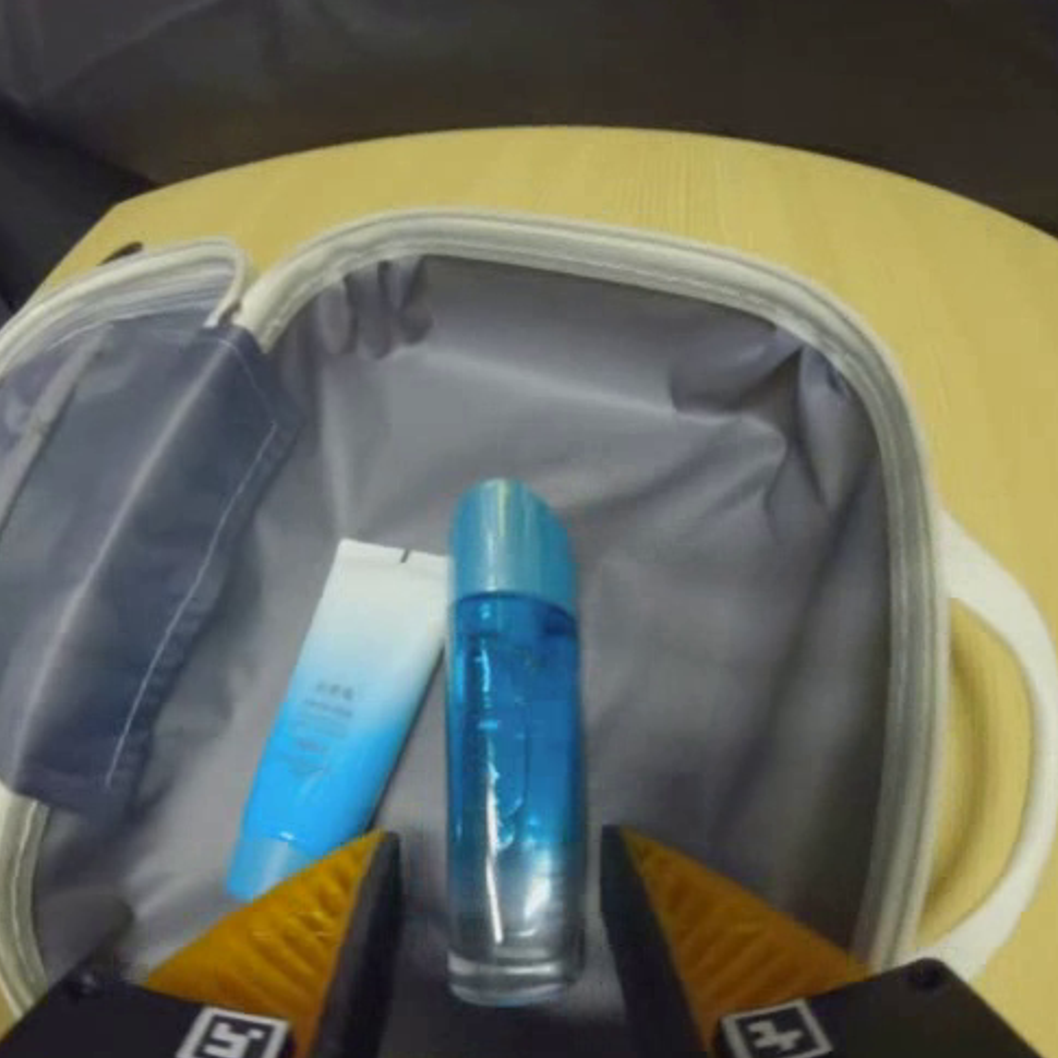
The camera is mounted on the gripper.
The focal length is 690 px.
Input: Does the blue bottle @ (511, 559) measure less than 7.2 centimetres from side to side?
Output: Yes.
